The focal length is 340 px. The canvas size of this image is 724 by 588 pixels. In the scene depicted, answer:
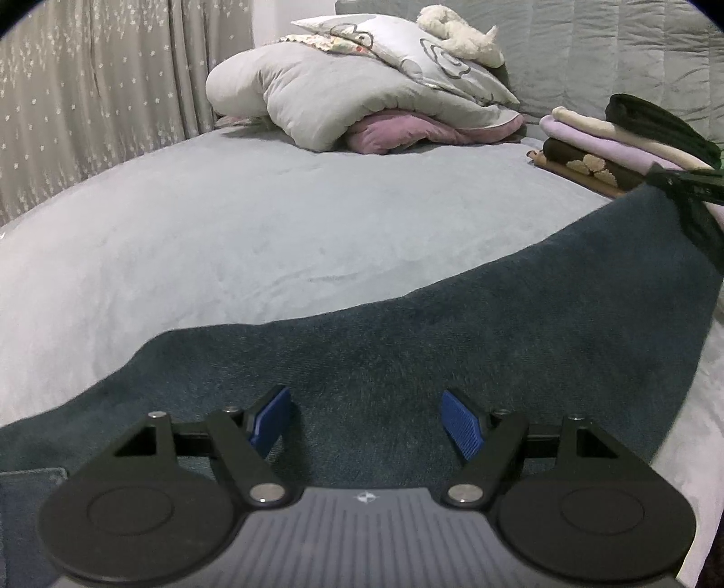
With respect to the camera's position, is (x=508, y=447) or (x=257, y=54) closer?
(x=508, y=447)

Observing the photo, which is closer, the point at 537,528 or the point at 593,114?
the point at 537,528

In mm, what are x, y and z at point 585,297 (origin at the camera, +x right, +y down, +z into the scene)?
(151, -11, 195)

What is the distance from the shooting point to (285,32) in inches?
69.97

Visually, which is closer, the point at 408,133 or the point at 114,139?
the point at 408,133

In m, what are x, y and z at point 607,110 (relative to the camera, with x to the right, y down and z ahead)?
(0.434, -0.363, 0.400)

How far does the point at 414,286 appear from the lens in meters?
0.27

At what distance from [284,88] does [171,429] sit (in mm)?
814

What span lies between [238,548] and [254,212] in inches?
16.85

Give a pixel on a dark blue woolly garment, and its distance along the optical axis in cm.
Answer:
(452,326), 19.9 cm

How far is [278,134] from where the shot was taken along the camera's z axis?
3.005ft

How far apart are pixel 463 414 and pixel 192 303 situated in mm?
244

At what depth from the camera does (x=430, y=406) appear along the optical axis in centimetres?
17.1

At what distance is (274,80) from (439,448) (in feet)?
2.81

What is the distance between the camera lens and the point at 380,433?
163 mm

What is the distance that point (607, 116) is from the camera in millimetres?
410

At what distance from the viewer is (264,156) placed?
2.220ft

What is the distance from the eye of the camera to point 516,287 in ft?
0.69
